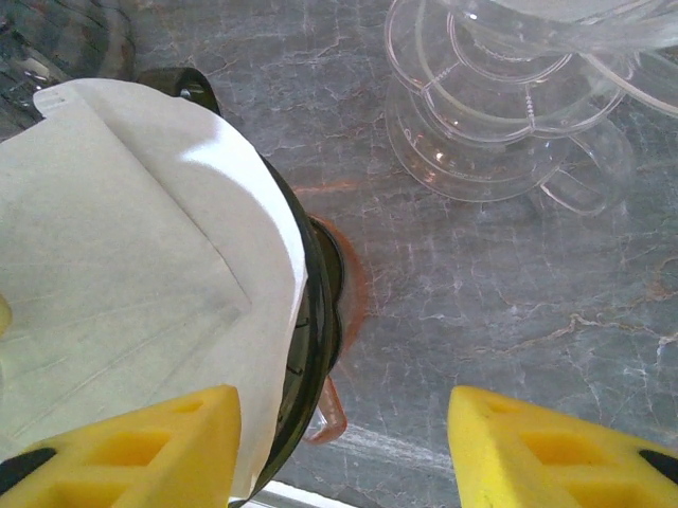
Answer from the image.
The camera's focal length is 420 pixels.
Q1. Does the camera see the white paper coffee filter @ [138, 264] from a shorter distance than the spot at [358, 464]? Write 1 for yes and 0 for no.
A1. 1

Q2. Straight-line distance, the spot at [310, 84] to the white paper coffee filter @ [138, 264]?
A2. 18 cm.

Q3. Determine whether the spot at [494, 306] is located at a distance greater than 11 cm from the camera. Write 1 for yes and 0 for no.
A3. 1

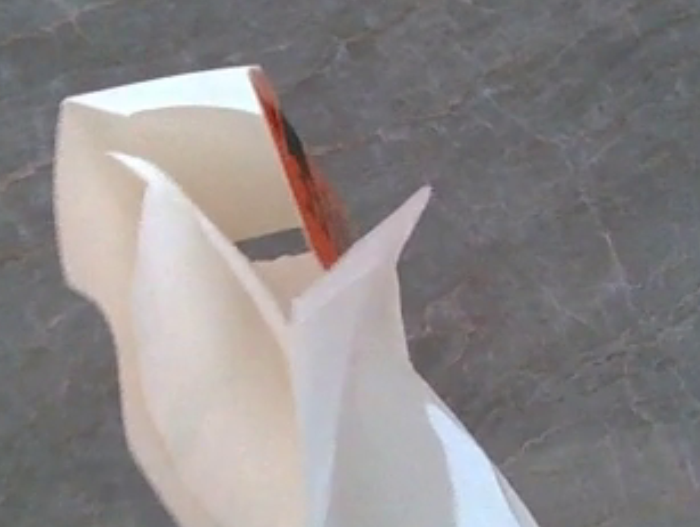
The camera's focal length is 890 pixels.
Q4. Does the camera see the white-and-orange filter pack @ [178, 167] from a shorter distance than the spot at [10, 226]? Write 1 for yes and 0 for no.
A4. 1

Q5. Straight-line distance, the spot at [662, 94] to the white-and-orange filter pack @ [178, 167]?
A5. 22 cm.

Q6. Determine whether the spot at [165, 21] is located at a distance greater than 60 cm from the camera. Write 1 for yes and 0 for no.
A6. 0

